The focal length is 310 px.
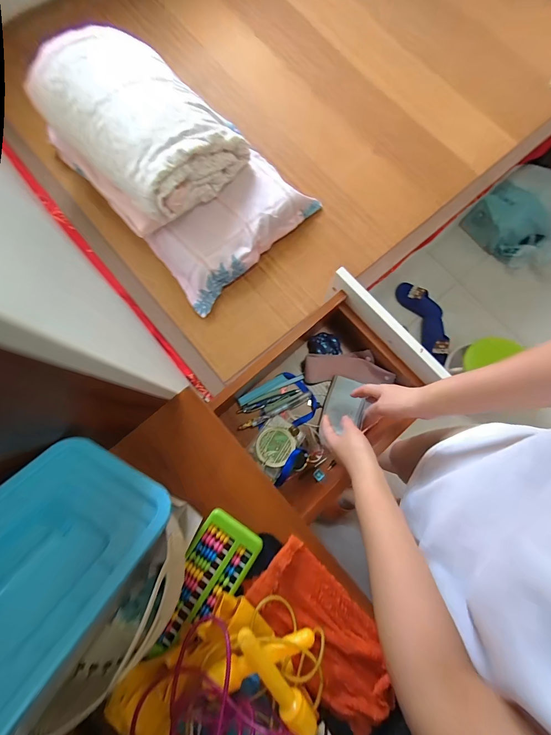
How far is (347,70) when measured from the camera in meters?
1.177

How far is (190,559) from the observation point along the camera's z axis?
465 mm

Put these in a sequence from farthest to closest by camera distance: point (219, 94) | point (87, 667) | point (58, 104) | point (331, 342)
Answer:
point (219, 94), point (58, 104), point (331, 342), point (87, 667)

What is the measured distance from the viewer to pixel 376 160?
1.079m

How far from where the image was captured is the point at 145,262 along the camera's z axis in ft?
2.989

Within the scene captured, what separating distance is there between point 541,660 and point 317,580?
0.335 metres

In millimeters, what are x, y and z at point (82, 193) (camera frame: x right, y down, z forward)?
(-608, -545, 971)

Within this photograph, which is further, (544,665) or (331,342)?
(331,342)

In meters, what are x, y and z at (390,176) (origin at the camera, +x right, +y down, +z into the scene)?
(0.393, -0.655, 1.057)

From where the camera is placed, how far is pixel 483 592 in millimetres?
267

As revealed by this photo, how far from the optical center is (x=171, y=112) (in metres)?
0.747

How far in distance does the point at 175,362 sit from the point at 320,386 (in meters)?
0.400

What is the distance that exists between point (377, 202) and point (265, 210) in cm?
39.0

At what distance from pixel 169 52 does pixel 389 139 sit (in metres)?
0.918

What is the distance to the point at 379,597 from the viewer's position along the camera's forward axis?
0.311 m

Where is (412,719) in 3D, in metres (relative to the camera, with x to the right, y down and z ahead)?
(0.109, 0.278, 0.244)

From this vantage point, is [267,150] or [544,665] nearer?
[544,665]

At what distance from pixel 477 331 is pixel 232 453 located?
1.627 metres

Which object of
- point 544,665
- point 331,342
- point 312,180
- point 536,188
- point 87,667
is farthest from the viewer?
point 536,188

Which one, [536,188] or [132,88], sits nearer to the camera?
[132,88]

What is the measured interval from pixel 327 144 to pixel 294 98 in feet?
0.742

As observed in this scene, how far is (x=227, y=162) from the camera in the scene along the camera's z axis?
0.826m

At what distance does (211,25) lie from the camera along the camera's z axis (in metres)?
1.197
